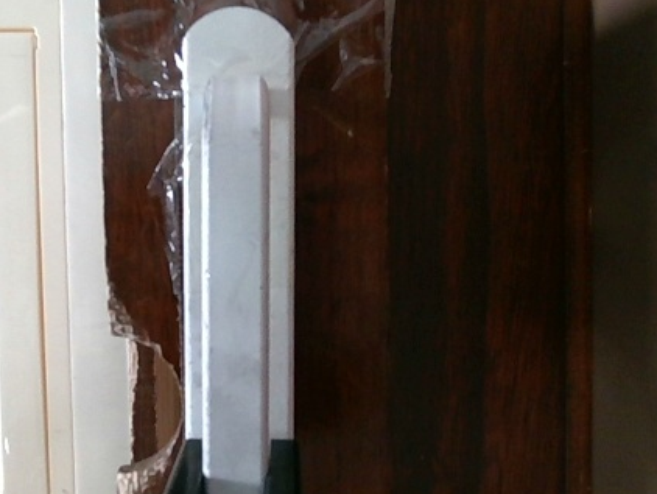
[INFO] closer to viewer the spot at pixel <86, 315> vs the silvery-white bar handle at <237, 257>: silvery-white bar handle at <237, 257>
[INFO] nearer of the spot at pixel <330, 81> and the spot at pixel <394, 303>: spot at pixel <330, 81>
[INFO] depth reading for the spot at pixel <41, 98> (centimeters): 25.7
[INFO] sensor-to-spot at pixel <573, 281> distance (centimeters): 28.1
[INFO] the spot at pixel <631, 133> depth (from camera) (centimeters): 25.4
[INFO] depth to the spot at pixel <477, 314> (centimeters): 27.7
